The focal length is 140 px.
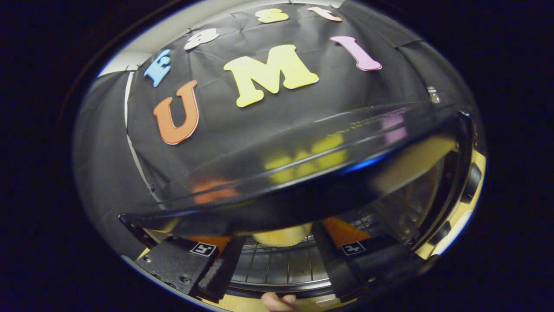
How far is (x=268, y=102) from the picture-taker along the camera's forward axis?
1.566 feet

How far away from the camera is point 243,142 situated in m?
0.51

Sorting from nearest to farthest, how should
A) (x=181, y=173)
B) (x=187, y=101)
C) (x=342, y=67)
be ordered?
(x=342, y=67) < (x=187, y=101) < (x=181, y=173)

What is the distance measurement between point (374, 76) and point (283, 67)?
1.387ft

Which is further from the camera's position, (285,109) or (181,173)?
(181,173)

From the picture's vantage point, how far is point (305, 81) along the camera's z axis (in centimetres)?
45.0

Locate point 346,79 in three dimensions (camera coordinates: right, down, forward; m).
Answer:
(0.278, -0.368, 0.425)

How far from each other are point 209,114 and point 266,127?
256 mm

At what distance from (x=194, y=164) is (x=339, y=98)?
67.0cm

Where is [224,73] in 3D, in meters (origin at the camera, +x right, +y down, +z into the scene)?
(-0.236, -0.429, 0.458)

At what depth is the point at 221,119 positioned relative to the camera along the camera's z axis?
49.6cm

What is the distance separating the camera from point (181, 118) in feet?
1.61

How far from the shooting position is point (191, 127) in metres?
0.50

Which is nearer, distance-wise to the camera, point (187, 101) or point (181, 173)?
point (187, 101)

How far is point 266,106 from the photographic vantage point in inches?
18.92

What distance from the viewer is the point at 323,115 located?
46.5 cm

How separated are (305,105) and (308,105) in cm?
1.3
